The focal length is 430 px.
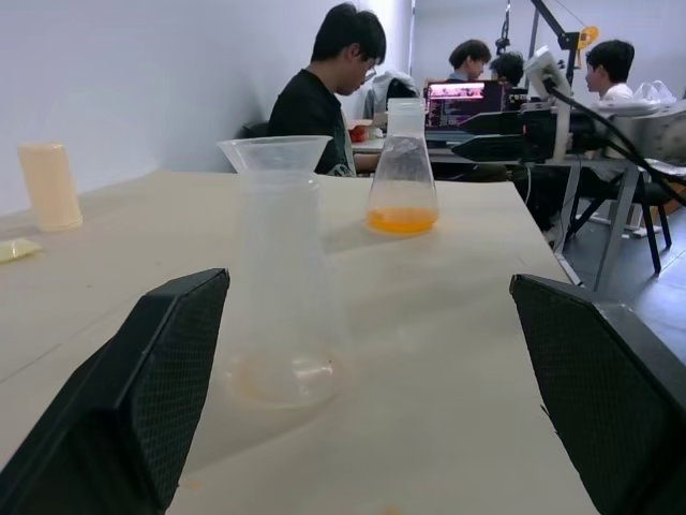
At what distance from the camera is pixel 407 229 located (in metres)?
0.497

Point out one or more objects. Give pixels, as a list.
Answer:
- funnel (274, 153)

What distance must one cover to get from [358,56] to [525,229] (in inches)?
31.23

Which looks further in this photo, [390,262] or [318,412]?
[390,262]

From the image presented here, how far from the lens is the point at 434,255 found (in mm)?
445

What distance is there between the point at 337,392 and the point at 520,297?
165mm

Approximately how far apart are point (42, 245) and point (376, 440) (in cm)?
46.2

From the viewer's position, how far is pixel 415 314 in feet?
1.076

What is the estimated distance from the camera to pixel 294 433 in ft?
0.697

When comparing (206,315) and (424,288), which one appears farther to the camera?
(424,288)

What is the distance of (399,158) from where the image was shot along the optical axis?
0.443 m

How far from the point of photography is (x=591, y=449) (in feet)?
0.232

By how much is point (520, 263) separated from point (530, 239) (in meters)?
0.078

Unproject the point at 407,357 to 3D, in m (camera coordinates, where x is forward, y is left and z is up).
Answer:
(0.274, -0.044, -0.065)

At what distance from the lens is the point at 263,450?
20.3 cm

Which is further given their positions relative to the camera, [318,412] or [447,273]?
[447,273]

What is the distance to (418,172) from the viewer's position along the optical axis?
1.469 ft

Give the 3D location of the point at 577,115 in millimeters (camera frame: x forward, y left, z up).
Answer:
(396, -226, 137)
